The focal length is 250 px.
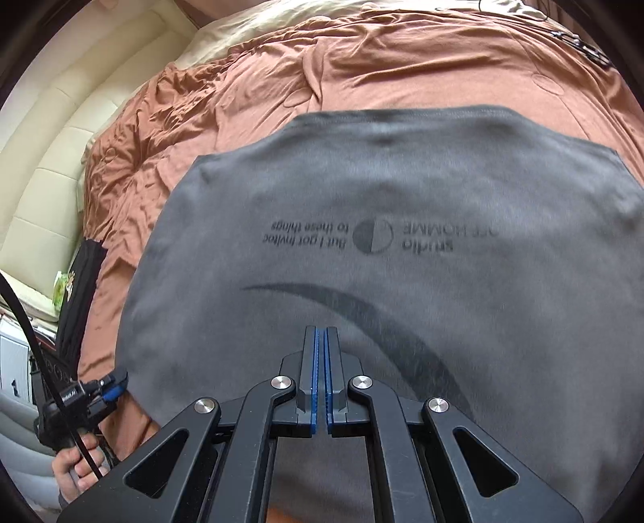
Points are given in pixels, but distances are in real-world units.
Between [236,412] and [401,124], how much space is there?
0.22 meters

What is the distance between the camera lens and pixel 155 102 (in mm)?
567

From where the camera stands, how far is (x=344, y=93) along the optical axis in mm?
251

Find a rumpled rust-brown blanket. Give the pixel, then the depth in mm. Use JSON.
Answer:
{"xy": [423, 68], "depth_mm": 215}

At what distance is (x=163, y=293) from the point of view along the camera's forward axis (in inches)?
8.54

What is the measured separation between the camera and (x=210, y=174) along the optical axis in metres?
0.27

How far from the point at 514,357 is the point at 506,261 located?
5.0cm

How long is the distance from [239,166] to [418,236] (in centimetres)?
19.5

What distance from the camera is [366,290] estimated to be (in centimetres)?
13.8

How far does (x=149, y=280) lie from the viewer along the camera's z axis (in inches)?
9.27

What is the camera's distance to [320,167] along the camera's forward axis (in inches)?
7.45

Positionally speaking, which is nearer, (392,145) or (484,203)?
(484,203)

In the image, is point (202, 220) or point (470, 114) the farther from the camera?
point (202, 220)

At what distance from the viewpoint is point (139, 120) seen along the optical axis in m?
0.52

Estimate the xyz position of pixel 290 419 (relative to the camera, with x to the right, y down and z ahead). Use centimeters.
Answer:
(-0.9, 4.4, 6.8)

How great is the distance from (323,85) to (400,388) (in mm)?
344

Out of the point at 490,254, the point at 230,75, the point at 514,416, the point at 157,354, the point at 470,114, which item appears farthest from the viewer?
the point at 230,75

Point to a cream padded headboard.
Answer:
(60, 169)

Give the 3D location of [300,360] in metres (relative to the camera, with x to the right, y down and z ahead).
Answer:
(-0.007, 0.034, 0.095)
